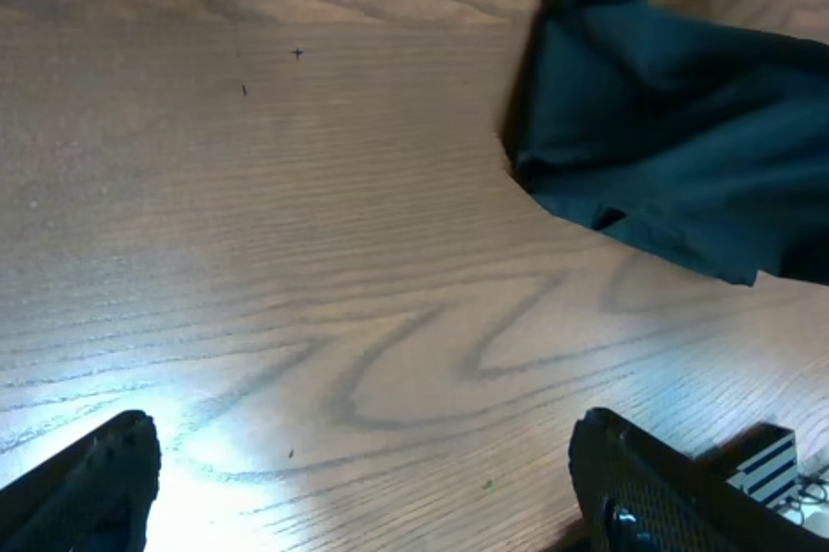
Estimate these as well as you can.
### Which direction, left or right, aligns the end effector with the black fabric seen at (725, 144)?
right

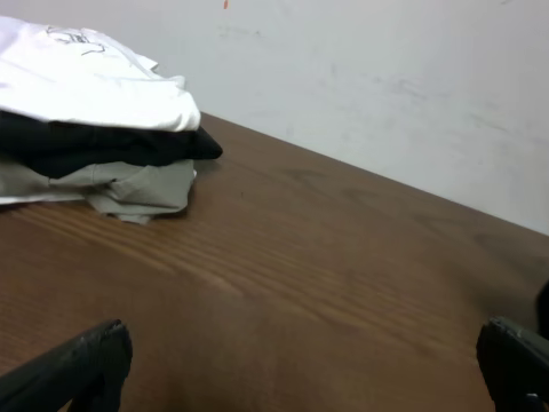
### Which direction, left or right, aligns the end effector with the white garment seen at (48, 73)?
left

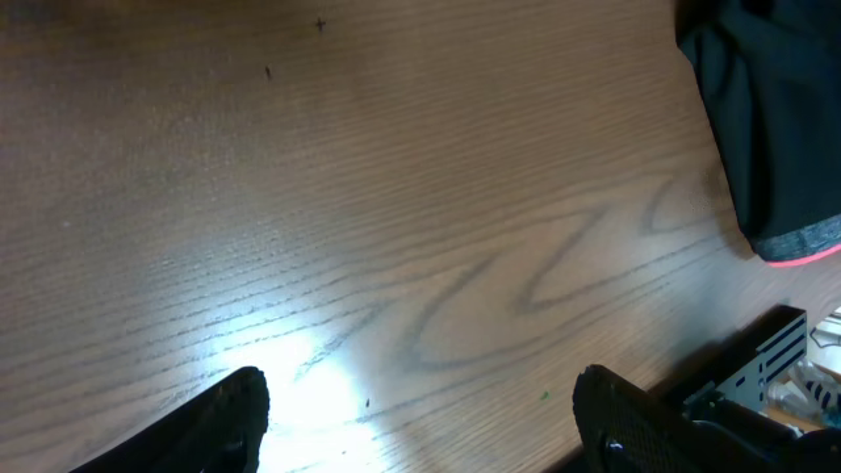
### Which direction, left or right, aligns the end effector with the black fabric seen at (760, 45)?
right

